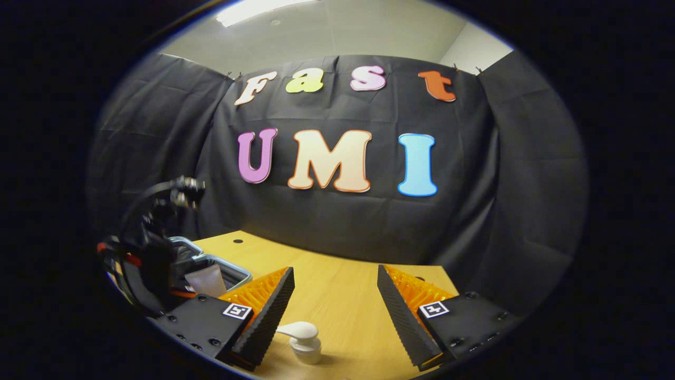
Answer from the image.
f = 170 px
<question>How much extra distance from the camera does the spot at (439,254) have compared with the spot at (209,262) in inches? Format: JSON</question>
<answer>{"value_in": 11.7}</answer>
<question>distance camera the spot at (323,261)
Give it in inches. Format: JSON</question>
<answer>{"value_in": 27.8}</answer>
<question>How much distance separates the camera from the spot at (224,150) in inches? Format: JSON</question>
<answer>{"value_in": 33.4}</answer>
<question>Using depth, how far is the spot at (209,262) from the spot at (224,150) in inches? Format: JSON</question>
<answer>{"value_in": 30.4}</answer>
